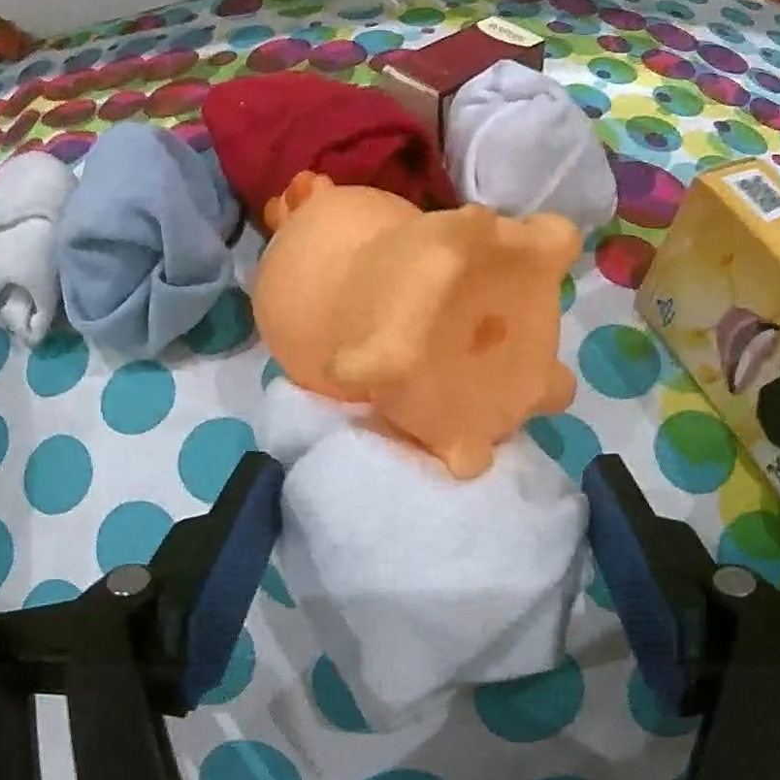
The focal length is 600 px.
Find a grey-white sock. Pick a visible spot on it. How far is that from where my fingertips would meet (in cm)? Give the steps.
Where the fingertips would meet: pixel (429, 457), depth ~ 13.1 cm
Grey-white sock: pixel (529, 147), depth ~ 13.7 cm
Forward = object depth - fingertip depth = 13.7 - 13.1 = 0.6 cm
Right of the fingertips ~ 2.4 cm
Down from the fingertips ~ -7.1 cm
Total distance = sqrt(forward**2 + right**2 + down**2) = sqrt(0.6**2 + 2.4**2 + (-7.1)**2) = 7.5 cm
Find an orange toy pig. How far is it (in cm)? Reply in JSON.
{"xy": [432, 312], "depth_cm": 8.8}
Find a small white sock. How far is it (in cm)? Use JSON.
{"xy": [19, 244], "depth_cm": 13.7}
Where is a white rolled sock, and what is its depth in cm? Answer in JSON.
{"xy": [441, 555], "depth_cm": 8.8}
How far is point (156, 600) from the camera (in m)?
0.069
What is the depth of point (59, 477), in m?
0.126
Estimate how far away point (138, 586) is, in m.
0.070
